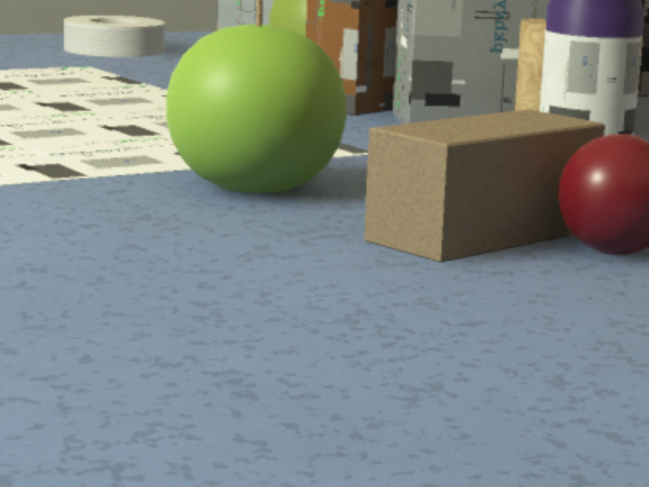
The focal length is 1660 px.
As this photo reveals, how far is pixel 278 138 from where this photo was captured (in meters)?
0.631

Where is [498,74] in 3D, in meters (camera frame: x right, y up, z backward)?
(0.085, 0.083, -0.811)

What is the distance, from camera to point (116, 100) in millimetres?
877

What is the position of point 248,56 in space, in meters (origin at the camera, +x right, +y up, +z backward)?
(-0.029, 0.071, -0.632)

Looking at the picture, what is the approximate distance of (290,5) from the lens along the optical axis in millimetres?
927

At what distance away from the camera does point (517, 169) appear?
58.3 centimetres

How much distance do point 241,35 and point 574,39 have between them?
0.158 m

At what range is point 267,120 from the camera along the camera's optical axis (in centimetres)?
62.8

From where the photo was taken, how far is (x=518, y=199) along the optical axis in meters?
0.586

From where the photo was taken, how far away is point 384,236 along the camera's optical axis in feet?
1.912

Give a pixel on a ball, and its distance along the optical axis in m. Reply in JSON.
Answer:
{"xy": [618, 194], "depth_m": 0.563}

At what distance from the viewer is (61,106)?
0.850 meters

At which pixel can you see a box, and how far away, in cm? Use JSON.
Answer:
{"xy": [470, 181], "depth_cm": 56.7}
